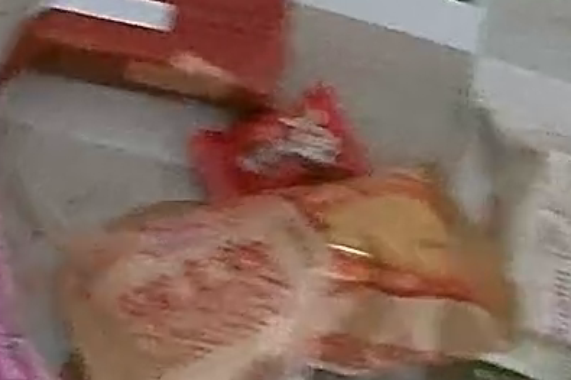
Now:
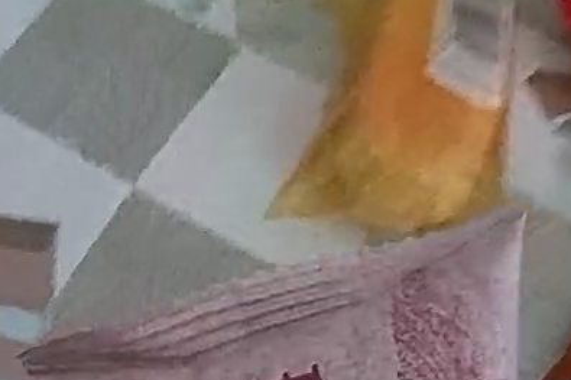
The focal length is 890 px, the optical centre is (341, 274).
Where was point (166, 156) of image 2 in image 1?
out of view
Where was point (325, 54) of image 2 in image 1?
out of view
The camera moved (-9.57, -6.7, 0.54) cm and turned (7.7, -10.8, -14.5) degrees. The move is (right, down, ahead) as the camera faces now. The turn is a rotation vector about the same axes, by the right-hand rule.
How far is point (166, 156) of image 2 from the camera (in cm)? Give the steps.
Same point in image 1: out of view, so can't triangulate
Estimated depth: about 25.6 cm
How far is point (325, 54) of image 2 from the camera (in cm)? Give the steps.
Same point in image 1: out of view, so can't triangulate
Estimated depth: about 27.7 cm
